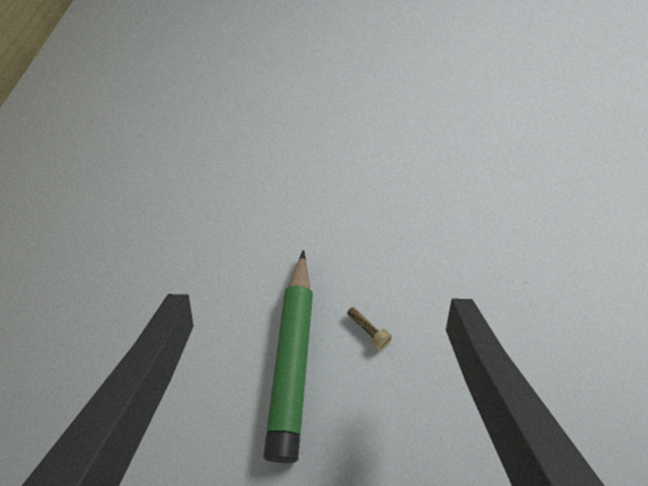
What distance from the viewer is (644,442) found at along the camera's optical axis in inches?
7.36

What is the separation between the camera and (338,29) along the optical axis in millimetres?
448

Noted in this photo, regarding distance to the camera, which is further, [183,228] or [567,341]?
[183,228]

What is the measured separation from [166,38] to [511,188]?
480 millimetres

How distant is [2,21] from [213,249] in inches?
23.75

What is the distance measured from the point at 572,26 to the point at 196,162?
333mm

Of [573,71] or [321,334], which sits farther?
[573,71]

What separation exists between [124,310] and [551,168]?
309 mm

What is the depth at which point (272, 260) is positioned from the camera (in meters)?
0.302

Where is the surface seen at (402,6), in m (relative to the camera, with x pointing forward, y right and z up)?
(0.438, 0.079, 0.239)

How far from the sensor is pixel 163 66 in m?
0.514

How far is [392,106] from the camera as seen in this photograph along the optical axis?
0.356m

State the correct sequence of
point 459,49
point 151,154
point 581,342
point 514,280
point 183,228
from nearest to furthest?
1. point 581,342
2. point 514,280
3. point 183,228
4. point 459,49
5. point 151,154

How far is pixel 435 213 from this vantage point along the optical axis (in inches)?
11.22

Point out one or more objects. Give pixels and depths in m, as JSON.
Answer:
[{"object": "bolt", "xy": [372, 330], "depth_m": 0.243}, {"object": "marker", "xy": [290, 370], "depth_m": 0.234}]

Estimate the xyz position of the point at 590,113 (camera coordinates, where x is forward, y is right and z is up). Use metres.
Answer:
(0.294, 0.181, 0.088)

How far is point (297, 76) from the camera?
1.382 ft

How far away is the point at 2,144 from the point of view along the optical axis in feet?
1.704
